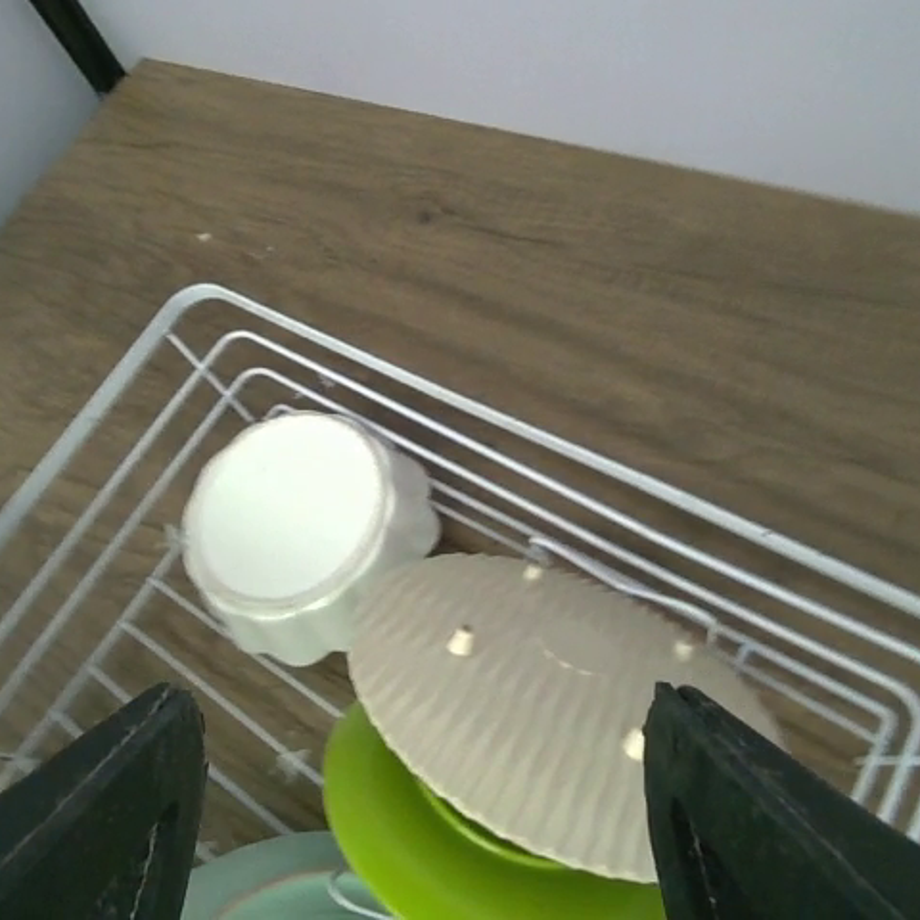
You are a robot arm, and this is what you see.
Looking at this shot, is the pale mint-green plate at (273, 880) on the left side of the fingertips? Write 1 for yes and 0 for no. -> 1
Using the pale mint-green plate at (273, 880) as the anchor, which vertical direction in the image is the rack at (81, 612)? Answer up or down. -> up
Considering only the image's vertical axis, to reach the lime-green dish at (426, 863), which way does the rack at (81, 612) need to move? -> down
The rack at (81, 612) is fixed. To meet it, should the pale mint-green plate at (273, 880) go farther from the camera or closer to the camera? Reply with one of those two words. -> farther
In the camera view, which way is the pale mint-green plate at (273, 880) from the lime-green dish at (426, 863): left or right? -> left
